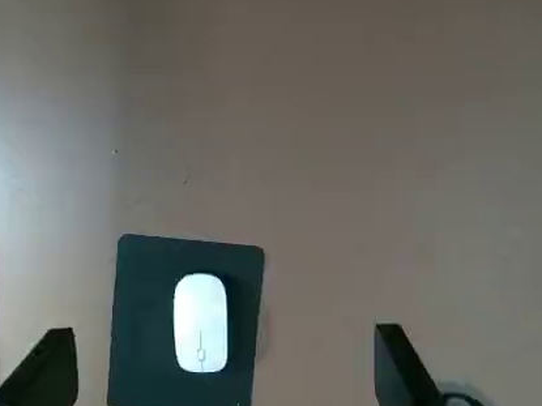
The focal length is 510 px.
Question: Compared to 7 cm, is the white mouse at (199, 291) wider?
Answer: no

Question: Measure longest side of the white mouse at (199, 291).
Answer: About 10.8 cm.

Question: Tell me the distance between the camera and the white mouse at (199, 291).
Answer: The camera is 53.0 cm from the white mouse at (199, 291).

